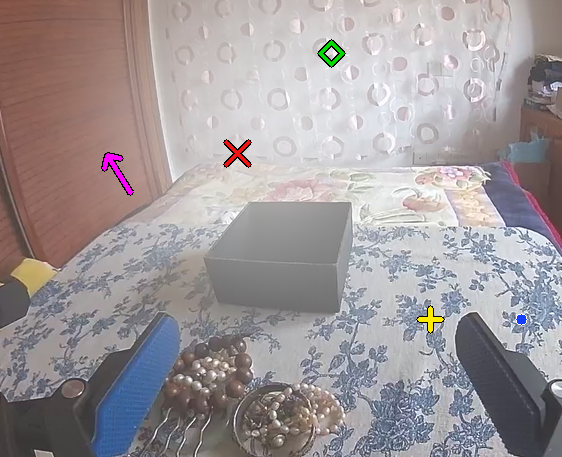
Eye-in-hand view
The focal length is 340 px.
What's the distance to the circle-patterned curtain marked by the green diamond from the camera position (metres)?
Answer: 1.903
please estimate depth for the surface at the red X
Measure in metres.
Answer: 2.354
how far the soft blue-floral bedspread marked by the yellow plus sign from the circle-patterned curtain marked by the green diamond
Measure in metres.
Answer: 2.005
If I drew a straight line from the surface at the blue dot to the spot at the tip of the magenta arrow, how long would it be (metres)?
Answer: 1.340
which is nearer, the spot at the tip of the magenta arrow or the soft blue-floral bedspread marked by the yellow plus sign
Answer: soft blue-floral bedspread marked by the yellow plus sign
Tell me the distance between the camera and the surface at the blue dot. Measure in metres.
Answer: 0.253
